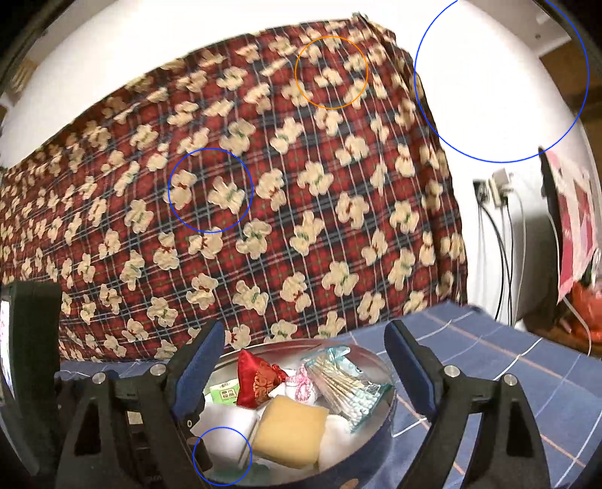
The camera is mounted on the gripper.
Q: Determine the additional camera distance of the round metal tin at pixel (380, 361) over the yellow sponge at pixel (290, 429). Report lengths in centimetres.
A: 7.0 cm.
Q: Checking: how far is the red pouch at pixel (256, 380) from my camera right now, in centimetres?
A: 23.1 cm.
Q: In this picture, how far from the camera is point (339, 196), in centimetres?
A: 45.8 cm.
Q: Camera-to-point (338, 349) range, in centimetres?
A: 26.3 cm.
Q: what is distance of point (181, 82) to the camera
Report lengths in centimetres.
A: 37.5 cm.
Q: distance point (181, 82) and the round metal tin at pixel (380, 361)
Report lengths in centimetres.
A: 67.7 cm.
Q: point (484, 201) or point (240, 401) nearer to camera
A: Point (240, 401).
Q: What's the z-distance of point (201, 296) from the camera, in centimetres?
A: 43.2 cm.
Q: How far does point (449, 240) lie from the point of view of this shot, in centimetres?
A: 46.2 cm.
